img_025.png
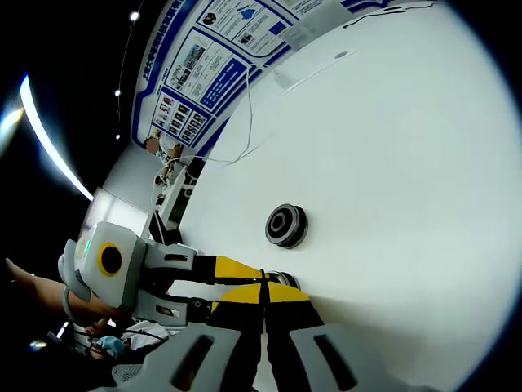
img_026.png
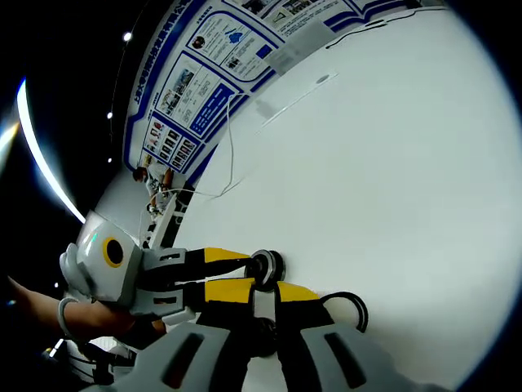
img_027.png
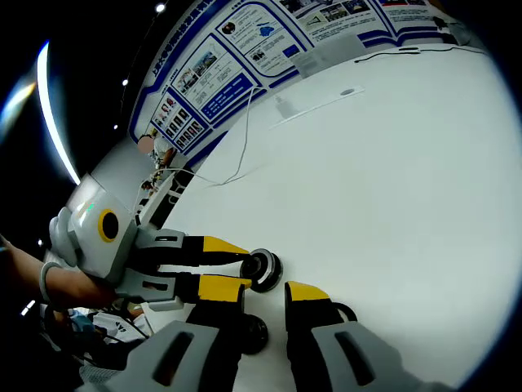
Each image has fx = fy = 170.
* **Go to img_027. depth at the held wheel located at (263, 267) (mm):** 152
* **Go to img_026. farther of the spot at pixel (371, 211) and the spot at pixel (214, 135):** spot at pixel (214, 135)
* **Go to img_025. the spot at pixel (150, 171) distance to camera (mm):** 3668
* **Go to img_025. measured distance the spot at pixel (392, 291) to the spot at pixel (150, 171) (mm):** 4742
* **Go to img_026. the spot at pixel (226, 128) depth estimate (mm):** 2423
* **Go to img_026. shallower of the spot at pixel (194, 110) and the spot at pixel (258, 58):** spot at pixel (258, 58)
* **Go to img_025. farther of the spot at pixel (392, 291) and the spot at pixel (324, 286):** spot at pixel (324, 286)
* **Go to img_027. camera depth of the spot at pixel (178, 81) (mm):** 1952
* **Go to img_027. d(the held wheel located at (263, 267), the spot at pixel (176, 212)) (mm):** 534
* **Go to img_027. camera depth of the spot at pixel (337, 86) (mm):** 402
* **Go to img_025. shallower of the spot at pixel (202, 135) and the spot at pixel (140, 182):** spot at pixel (202, 135)
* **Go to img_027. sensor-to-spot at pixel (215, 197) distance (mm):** 403
